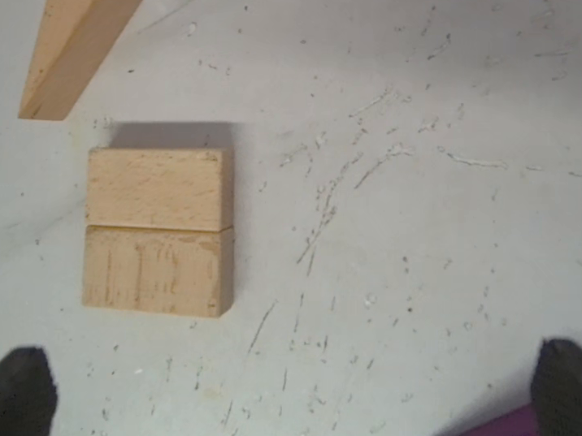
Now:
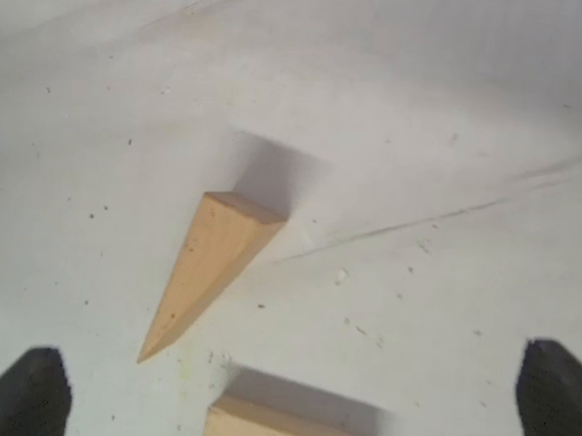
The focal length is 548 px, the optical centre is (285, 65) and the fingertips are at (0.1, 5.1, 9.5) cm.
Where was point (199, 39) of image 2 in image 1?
out of view
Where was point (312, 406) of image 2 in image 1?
[179, 136]
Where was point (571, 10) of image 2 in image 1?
out of view
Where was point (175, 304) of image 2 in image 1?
[41, 61]
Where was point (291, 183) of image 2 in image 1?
out of view
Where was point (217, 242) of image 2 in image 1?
[70, 2]
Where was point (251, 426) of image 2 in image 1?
[124, 152]
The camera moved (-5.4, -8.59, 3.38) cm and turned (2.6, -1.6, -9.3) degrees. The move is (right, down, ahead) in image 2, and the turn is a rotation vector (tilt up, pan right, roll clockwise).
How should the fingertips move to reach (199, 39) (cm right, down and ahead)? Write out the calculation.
In image 1: out of view, so can't triangulate
Depth ≈ 24.9 cm
Right of the camera = (x − centre x) × depth / focal length = (199 − 285) × 24.9 / 548 = -3.9 cm
Down from the camera = (y − centre y) × depth / focal length = (39 − 65) × 24.9 / 548 = -1.2 cm
From the fingertips = (right, down, depth) − fingertips = (-3.9, -1.2, 24.9) − (0.1, 5.1, 9.5) = (-4.0, -6.3, 15.4) cm
Between the fingers? no
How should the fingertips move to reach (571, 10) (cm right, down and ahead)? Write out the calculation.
In image 1: out of view, so can't triangulate
Depth ≈ 20.9 cm
Right of the camera ≈ 10.9 cm
Down from the camera ≈ -1.9 cm
From the fingertips = (right, down, depth) − fingertips = (10.9, -1.9, 20.9) − (0.1, 5.1, 9.5) = (10.8, -7.0, 11.4) cm
Between the fingers? no
